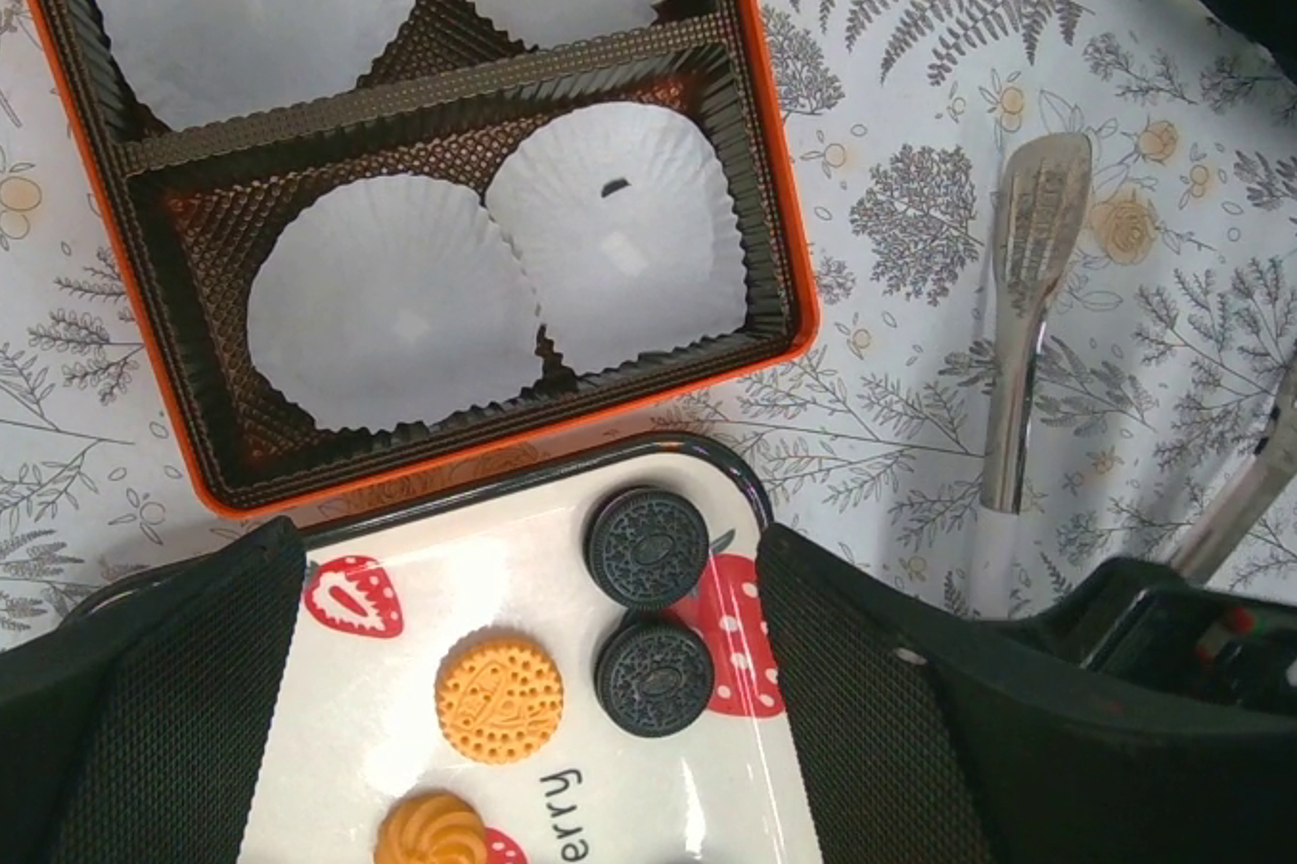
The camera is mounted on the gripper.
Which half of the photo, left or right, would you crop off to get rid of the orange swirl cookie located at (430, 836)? left
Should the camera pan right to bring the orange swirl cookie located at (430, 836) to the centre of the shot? no
